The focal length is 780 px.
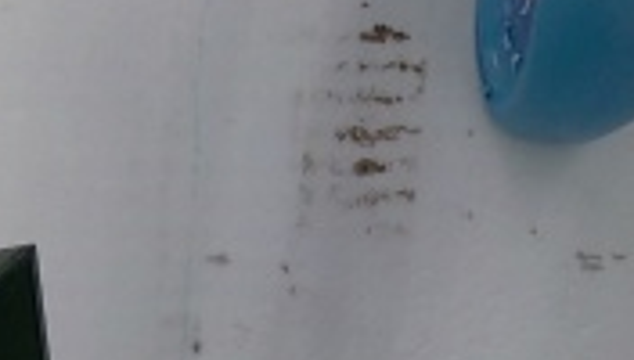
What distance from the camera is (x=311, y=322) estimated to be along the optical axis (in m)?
0.268

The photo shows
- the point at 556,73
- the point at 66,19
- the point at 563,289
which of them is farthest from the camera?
the point at 66,19

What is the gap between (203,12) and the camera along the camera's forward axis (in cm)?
28.0

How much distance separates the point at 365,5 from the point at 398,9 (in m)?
0.011

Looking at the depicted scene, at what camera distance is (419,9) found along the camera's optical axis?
0.898 feet

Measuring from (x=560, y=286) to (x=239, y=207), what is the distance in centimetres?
11.3

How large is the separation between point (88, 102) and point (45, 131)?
19 millimetres

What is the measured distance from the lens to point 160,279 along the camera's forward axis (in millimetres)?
273

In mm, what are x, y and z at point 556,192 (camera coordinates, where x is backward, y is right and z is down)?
(-265, 81, 5)

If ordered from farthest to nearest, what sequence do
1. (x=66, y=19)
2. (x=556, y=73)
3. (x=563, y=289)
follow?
(x=66, y=19) > (x=563, y=289) > (x=556, y=73)

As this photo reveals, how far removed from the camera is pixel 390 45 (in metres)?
0.274

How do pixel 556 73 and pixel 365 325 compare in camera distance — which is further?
pixel 365 325

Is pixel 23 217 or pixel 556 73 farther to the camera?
pixel 23 217

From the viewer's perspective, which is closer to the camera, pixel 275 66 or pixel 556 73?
pixel 556 73

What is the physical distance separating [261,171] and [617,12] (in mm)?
146

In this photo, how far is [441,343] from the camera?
0.264 metres

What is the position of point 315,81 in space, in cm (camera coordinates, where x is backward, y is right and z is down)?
(-27.5, -0.1, -3.3)

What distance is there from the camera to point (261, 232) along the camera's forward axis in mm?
272

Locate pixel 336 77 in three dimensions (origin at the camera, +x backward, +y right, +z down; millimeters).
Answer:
(-274, 7, -35)

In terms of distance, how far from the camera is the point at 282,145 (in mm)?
274

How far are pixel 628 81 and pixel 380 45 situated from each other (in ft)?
0.352

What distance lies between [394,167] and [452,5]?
58 millimetres

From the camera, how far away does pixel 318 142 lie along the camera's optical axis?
0.273 metres
